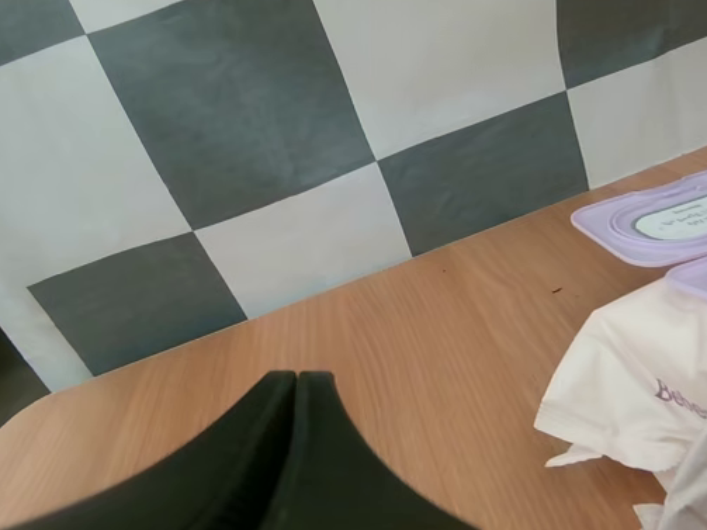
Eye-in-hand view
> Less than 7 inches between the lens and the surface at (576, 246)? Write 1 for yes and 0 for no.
0
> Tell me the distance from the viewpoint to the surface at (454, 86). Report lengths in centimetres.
about 40.3 centimetres
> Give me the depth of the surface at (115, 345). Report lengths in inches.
about 19.2 inches
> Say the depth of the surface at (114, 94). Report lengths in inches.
about 15.1 inches
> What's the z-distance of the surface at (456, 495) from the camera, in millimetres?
about 257 millimetres
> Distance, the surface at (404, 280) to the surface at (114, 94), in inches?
about 9.9 inches
